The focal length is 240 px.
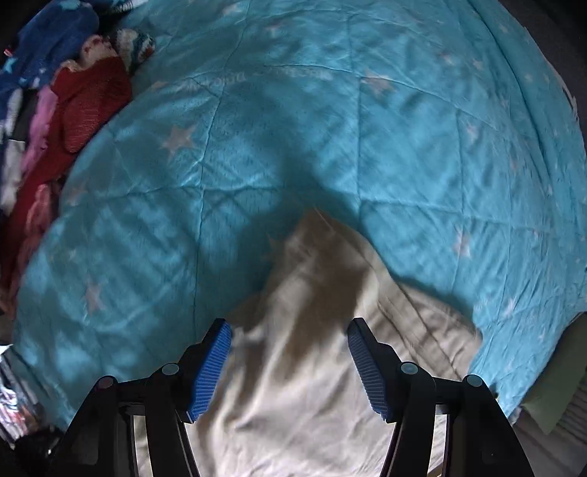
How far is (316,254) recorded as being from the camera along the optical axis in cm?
11.1

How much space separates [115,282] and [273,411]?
0.370 feet

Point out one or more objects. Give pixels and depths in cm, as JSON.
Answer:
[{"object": "cream garment", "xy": [308, 376], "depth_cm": 10.8}]

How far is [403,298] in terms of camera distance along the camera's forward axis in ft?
0.38

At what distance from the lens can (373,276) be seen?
110mm

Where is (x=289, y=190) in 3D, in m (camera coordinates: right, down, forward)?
(-0.002, -0.022, 0.108)

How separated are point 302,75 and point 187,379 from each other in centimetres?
15.1

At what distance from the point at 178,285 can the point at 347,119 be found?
118 millimetres

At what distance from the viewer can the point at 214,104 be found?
10.6 centimetres

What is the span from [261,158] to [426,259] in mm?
101

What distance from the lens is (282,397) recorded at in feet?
0.36

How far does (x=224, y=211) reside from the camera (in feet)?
0.34

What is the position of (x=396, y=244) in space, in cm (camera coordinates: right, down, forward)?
(5.3, 0.2, 11.4)

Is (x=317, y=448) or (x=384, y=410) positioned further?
(x=317, y=448)

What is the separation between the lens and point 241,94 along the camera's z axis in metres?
0.11

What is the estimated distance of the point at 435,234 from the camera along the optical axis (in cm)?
11.8
